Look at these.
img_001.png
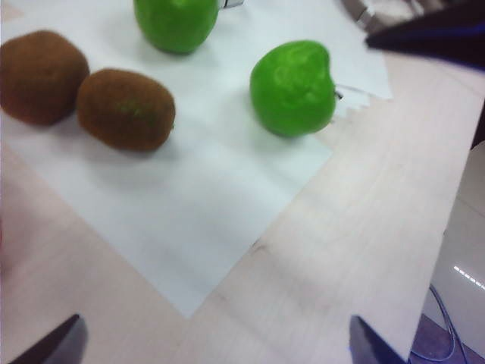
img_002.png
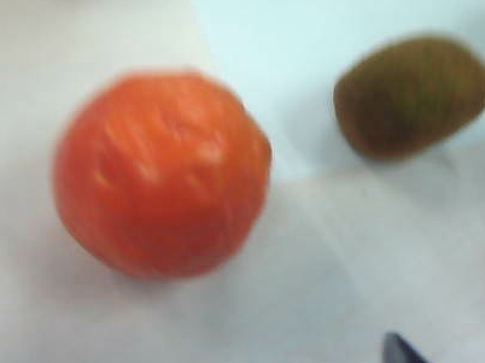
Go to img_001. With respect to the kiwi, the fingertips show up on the right side of the frame.
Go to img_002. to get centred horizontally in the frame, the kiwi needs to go left.
